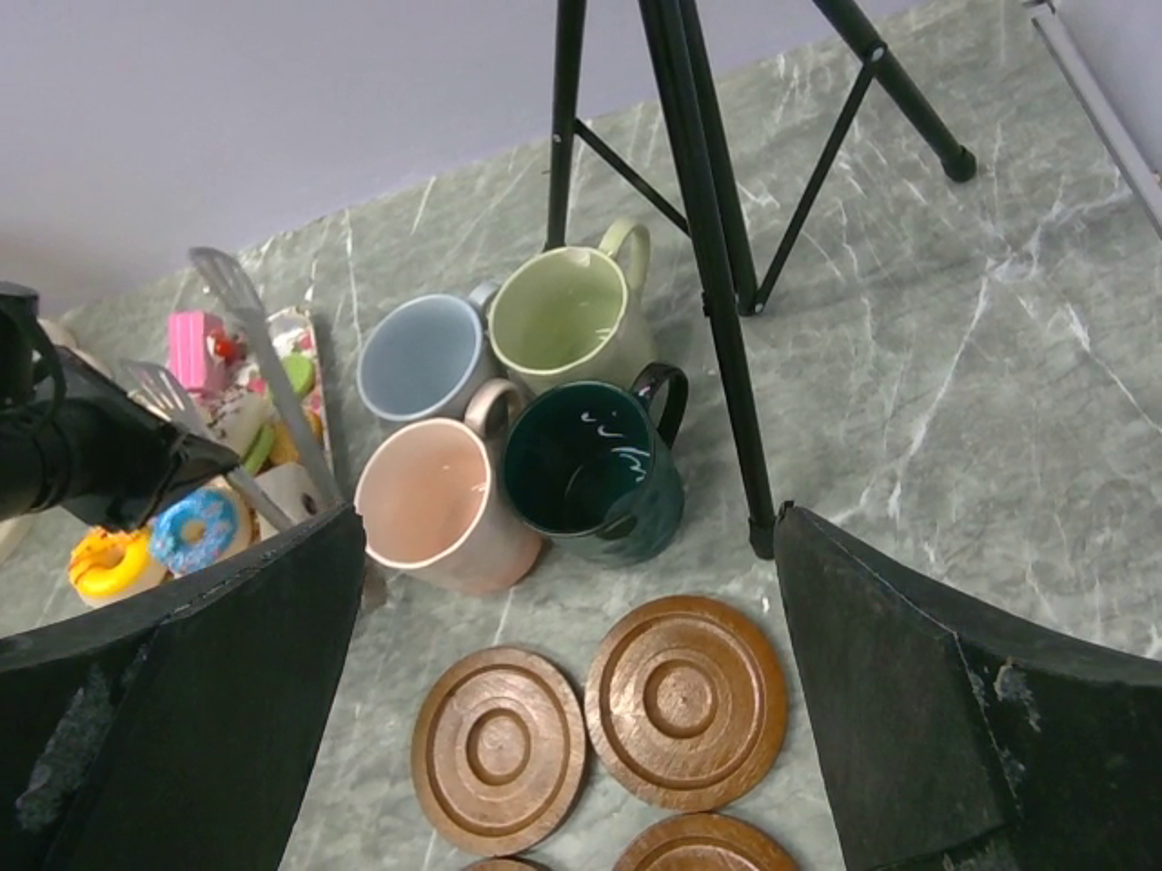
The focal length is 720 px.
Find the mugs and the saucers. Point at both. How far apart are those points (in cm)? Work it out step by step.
Mugs: at (589, 470), depth ≈ 44.4 cm
Saucers: at (685, 699), depth ≈ 38.4 cm
Gap in the image plane ≈ 13.1 cm
Depth gap = 44.4 − 38.4 = 6.0 cm
Distance = √(gap in the image plane² + depth gap²) = √(13.1² + 6.0²) = 14.4 cm
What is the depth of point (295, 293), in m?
0.64
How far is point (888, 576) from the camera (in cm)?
10.1
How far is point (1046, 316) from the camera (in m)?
0.41
